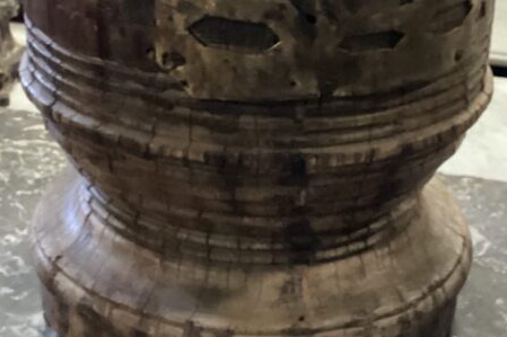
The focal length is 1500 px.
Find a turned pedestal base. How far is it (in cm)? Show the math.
Position in the image: (251, 307)
Opposite edges: (44, 303), (451, 310)
Span in the image = √((451 − 44)² + (310 − 303)²) = 407 px
Actual span ≈ 24.8 cm
Distance = focal length × actual span / span in the image = 1500 × 24.8 / 407 = 91.4 cm
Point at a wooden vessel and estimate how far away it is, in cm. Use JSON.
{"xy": [258, 23], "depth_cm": 83.9}
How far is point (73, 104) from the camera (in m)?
0.89
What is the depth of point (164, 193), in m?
0.89
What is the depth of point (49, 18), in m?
0.89
